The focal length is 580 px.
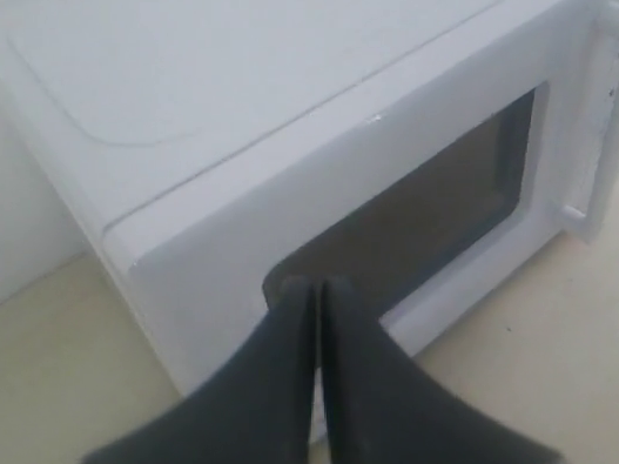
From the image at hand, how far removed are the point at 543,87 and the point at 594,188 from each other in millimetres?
117

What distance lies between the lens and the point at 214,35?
0.364 meters

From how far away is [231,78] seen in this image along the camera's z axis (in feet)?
1.067

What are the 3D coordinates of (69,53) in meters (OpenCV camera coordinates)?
(-0.156, -0.116, 0.375)

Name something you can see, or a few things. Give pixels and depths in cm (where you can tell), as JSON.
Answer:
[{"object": "pale table", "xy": [606, 381], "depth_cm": 45.0}, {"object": "microwave", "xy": [243, 65], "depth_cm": 33.4}, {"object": "door", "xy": [336, 186], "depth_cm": 29.4}, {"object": "dark window", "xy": [442, 194]}]

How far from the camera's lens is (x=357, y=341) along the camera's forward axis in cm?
8.7

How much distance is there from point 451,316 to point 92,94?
314mm

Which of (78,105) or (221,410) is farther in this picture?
(78,105)

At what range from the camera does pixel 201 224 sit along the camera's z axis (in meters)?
0.255

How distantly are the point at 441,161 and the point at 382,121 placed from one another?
0.270 ft

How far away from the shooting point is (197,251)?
260 mm

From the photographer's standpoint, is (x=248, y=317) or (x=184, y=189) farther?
(x=248, y=317)

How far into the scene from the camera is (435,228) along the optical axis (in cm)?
40.6

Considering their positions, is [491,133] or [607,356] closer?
[491,133]

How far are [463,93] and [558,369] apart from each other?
25.6 cm

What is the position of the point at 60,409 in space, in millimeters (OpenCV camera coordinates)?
(-211, 150, 513)

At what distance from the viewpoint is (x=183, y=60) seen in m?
0.347

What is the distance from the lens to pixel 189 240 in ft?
0.834
